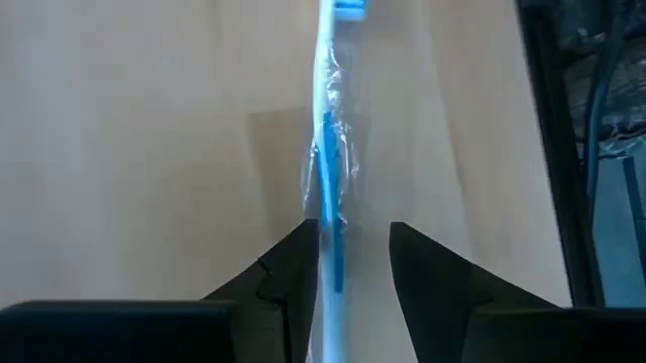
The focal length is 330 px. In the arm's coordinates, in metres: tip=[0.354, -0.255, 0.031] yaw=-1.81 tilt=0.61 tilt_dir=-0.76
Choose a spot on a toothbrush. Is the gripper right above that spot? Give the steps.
Toothbrush: pixel (324, 136)
Going straight down, the gripper lands at: (341, 241)
Offset right in the image ≈ -0.008 m
Offset up in the image ≈ 0.038 m
Image right, in the arm's axes = (cos(yaw), sin(yaw)) = (cos(-1.81), sin(-1.81)) = (-0.237, -0.972)
Image up, in the arm's axes = (-sin(yaw), cos(yaw)) = (0.972, -0.237)
Move = offset right × image right + offset up × image up = -0.008 × (-0.237, -0.972) + 0.038 × (0.972, -0.237) = (0.039, -0.001) m
New position = tip + move = (0.354, -0.255) + (0.039, -0.001) = (0.393, -0.256) m
Distance to move = √(0.039² + (-0.001)²) = 0.039 m
Lined up (within 0.02 m)? 0.039 ≥ 0.02, so no
